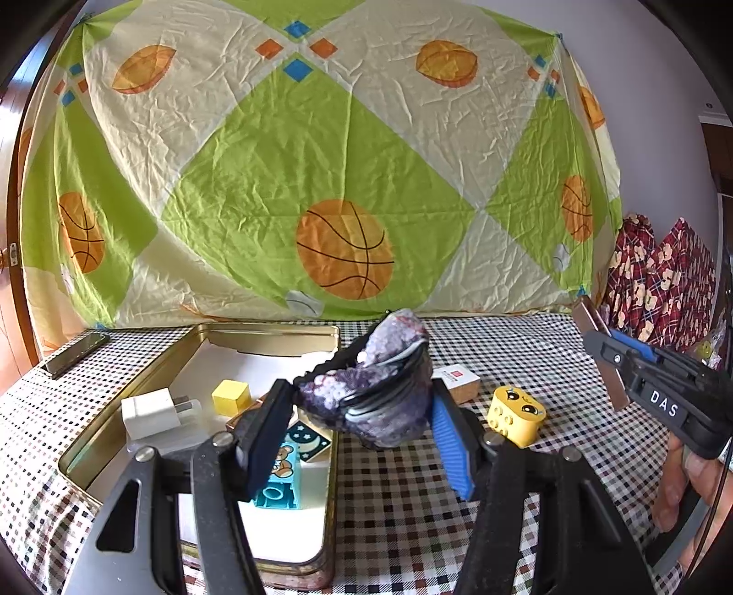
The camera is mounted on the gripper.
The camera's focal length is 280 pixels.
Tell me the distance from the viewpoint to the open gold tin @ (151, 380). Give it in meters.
Roughly 0.225m

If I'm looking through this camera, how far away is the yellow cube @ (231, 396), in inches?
Roughly 9.1in

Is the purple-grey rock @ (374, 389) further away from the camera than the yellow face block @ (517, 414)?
No

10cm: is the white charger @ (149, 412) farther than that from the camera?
Yes

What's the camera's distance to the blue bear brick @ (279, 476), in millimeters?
Roughly 142mm

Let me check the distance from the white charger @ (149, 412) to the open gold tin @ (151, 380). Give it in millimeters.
Roughly 87mm

